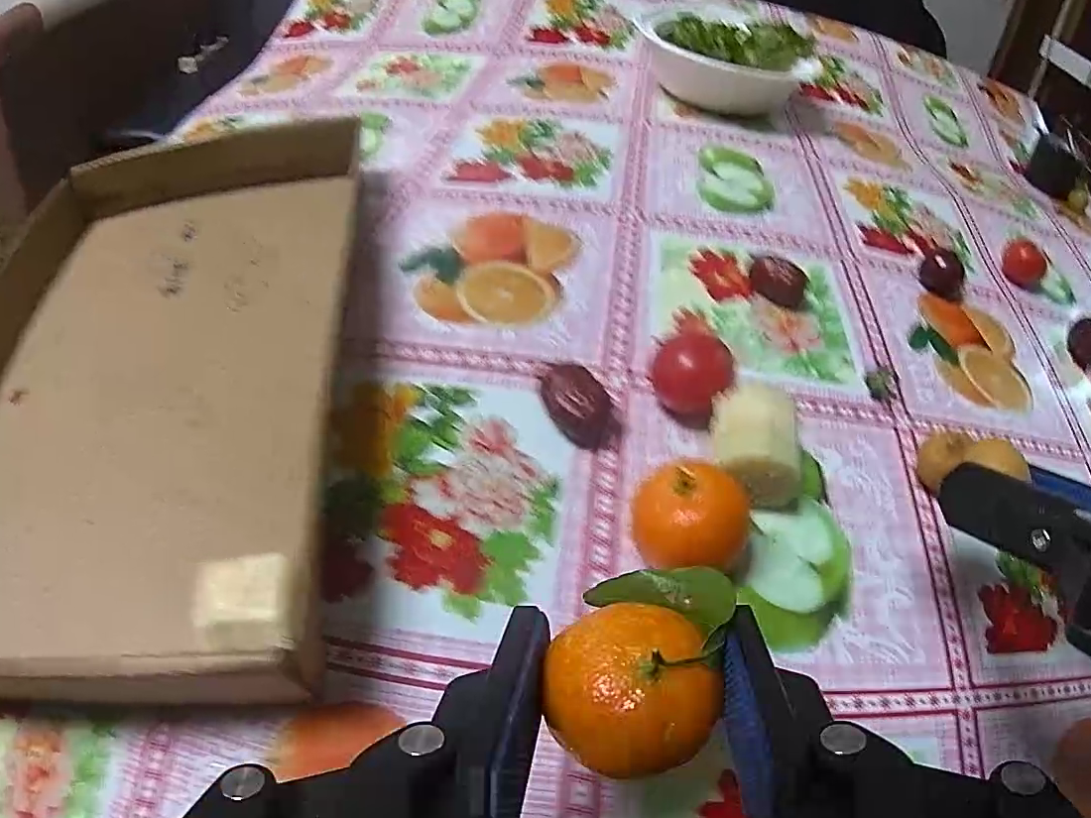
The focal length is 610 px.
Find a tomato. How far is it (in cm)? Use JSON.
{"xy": [690, 368], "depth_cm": 21.0}
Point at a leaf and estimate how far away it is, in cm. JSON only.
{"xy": [696, 592], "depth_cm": 11.6}
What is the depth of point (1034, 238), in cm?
39.0
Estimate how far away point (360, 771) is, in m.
0.07
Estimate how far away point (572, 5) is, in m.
0.45
